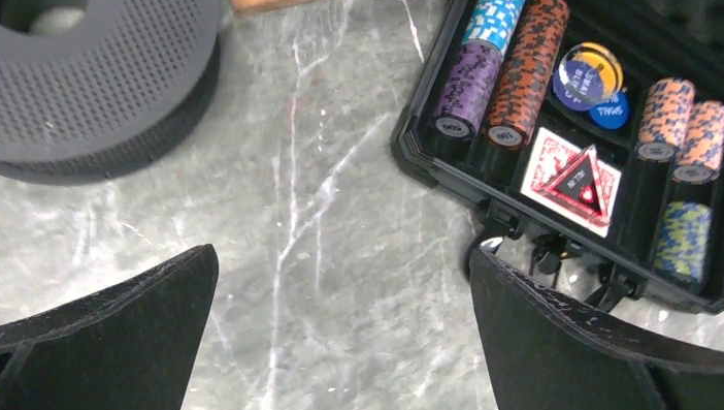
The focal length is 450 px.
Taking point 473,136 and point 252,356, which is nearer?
point 252,356

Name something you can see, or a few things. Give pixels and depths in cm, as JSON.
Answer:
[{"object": "red-black triangle", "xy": [581, 177], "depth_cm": 37.6}, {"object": "dark round perforated spool", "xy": [78, 69], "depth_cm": 24.5}]

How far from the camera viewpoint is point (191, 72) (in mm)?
262

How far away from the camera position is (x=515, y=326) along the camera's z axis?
0.105 m

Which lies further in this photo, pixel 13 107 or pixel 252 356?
pixel 252 356

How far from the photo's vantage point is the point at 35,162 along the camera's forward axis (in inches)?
9.16

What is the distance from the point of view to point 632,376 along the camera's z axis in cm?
6.1

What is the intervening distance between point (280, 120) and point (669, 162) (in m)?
0.364

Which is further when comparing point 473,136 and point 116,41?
point 473,136

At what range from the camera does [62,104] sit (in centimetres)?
24.0

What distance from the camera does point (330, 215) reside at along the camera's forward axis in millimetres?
342

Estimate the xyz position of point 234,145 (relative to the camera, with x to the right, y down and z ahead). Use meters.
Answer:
(-0.094, -0.044, 0.330)

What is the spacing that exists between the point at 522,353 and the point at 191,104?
0.286m

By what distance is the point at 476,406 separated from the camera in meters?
0.352

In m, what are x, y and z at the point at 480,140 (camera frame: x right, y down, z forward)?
(0.101, -0.054, 0.380)

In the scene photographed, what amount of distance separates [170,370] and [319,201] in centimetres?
23.4

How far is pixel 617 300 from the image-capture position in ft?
1.201

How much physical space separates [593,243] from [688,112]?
0.178 meters
